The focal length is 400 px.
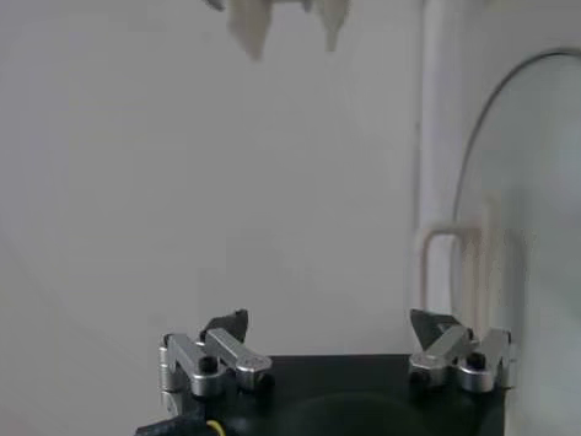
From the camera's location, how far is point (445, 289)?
0.444 m

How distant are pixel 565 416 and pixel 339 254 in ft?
1.370

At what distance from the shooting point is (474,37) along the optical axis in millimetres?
355

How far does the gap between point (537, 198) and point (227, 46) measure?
1.625 feet

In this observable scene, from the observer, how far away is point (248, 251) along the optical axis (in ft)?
2.066

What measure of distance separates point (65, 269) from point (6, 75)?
12.29 inches

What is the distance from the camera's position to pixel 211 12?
1.954 ft

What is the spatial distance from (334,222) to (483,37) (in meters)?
0.336

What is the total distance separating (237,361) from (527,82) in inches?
9.77

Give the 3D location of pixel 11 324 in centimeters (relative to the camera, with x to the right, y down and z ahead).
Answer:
(-45.8, 17.6, 67.6)

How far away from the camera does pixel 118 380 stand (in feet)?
2.203

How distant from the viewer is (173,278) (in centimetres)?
64.4

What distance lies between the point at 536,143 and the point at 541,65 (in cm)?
4.7

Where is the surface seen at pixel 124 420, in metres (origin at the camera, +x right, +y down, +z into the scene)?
(-0.276, 0.338, 0.678)

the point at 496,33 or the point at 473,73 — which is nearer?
the point at 496,33

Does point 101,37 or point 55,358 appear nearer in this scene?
point 101,37

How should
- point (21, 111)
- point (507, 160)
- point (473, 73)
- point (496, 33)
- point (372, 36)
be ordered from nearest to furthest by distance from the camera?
1. point (507, 160)
2. point (496, 33)
3. point (473, 73)
4. point (372, 36)
5. point (21, 111)

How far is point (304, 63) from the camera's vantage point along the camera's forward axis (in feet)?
1.941

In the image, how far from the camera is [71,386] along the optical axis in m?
0.679

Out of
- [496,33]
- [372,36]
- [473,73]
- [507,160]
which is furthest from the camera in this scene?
[372,36]

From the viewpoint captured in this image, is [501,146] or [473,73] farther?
[473,73]

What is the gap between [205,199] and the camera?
24.65 inches

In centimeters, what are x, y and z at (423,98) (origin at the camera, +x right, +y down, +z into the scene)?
(18.9, -16.9, 56.7)
